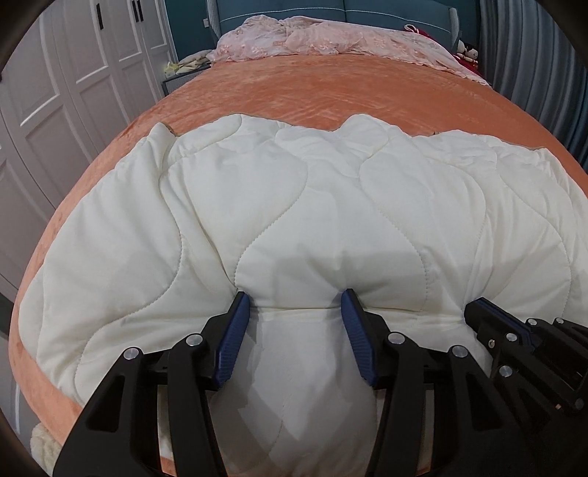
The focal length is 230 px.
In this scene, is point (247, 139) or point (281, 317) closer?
point (281, 317)

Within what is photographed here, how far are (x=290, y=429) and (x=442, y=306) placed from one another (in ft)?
0.342

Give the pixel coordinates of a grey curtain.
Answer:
[533,55]

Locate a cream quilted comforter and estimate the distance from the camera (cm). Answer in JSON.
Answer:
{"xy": [294, 202], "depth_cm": 12.6}

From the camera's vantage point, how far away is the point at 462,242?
0.358ft

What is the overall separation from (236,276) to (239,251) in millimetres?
14

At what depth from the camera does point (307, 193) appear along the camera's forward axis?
12.8 cm

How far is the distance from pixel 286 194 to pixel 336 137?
78 mm

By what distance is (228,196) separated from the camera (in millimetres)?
130

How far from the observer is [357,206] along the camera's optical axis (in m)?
0.122

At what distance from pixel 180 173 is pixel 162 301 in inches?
3.53

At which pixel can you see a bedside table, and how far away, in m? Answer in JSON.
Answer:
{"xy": [176, 79], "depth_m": 1.193}

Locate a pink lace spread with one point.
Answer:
[330, 40]

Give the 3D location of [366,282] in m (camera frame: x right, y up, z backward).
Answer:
(0.038, -0.023, -0.114)

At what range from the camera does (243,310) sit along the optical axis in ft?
0.344

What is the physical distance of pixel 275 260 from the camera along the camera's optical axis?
0.384 feet

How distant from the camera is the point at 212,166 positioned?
0.143m

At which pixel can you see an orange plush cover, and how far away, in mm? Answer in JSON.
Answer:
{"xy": [294, 92], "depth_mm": 400}

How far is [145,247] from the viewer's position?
4.34 inches

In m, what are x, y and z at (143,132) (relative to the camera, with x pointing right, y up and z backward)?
(-0.318, 0.225, -0.360)

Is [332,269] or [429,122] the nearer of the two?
[332,269]
